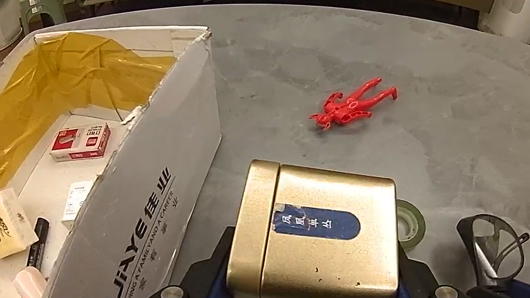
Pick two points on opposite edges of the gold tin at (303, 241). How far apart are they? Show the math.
True span ~ 4.7 cm
Opposite edges: (234, 231), (398, 255)
Span in the image = sqrt((398 - 234)**2 + (255 - 231)**2) = 166 px
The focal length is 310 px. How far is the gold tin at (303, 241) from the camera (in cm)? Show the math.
Depth = focal length * true span / span in the image = 310 * 4.7 / 166 = 8.8 cm
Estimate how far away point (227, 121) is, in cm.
31.7
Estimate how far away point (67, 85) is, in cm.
25.7
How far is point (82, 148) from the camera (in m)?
0.256
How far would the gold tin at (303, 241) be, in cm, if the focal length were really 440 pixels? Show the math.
Depth = focal length * true span / span in the image = 440 * 4.7 / 166 = 12.5 cm
